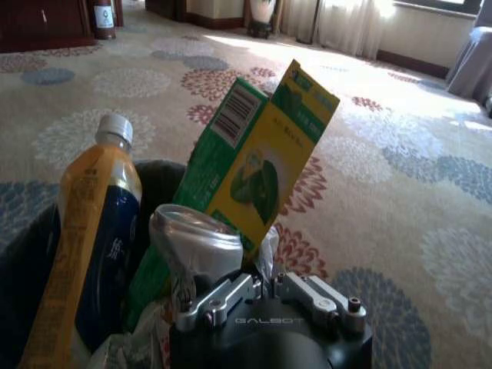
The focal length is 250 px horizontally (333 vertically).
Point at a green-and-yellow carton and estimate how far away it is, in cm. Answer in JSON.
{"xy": [255, 146], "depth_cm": 16.4}
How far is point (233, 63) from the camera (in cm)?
206.0
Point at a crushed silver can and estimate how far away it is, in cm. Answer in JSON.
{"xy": [197, 245], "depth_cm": 13.6}
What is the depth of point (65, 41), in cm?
179.2
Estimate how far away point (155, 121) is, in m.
1.179
